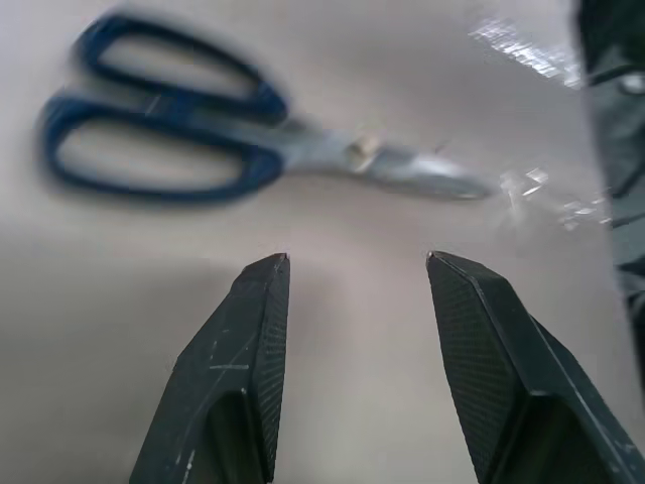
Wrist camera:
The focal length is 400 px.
- Judge whether the point at <344, 427> lies more than 4.1 cm away from the camera. Return a boolean.
- True
- Estimate depth: the point at <294, 108>. Report lengths in cm.
- Approximately 15.7 cm.
- Between the point at <604, 285> and the point at <460, 261>, how far is it, in cm?
- Best guess: 12.5 cm.
- Find the difference in distance from the camera, the point at <619, 331> versus the point at <460, 261>. Report lengths in cm.
- Estimated 7.1 cm.
